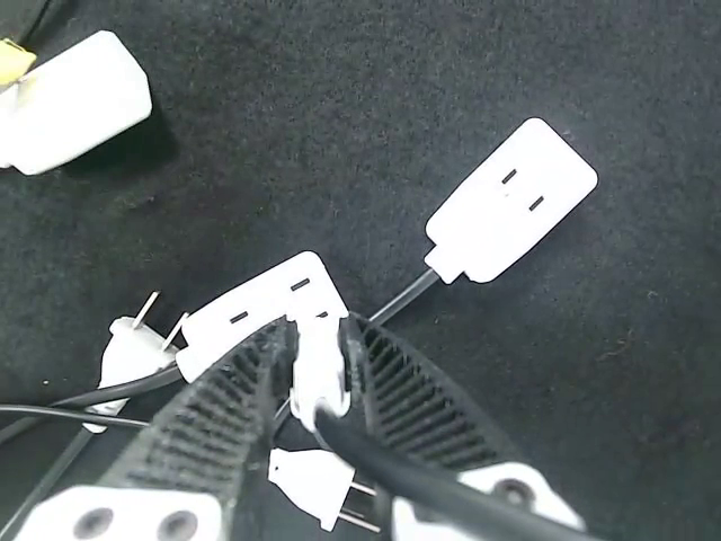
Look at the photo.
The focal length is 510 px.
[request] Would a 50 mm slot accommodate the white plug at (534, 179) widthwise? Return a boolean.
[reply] True
